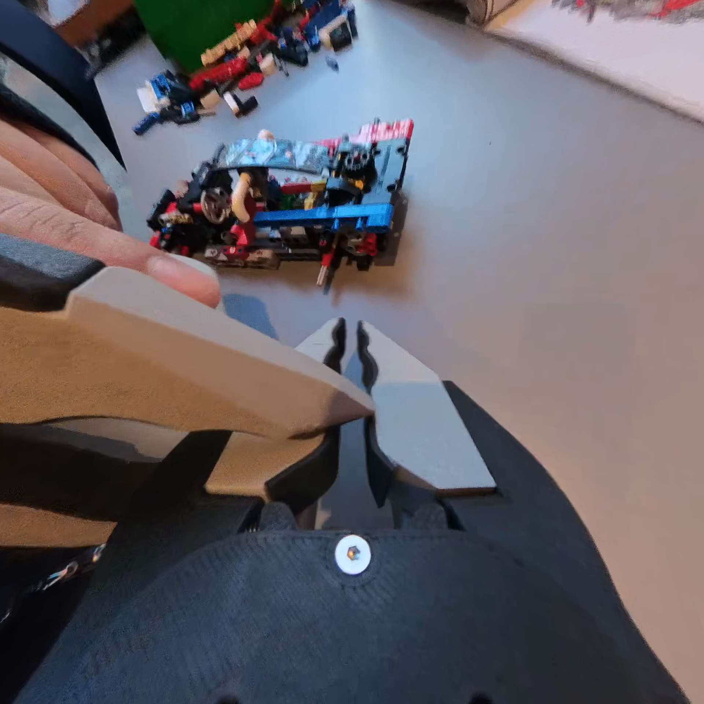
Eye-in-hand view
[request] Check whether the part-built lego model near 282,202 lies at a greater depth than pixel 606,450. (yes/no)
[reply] yes
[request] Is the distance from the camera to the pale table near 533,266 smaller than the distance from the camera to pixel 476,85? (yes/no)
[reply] yes
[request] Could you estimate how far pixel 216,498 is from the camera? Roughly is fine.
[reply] 0.06 metres
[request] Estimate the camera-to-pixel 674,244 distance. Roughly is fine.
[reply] 0.17 metres
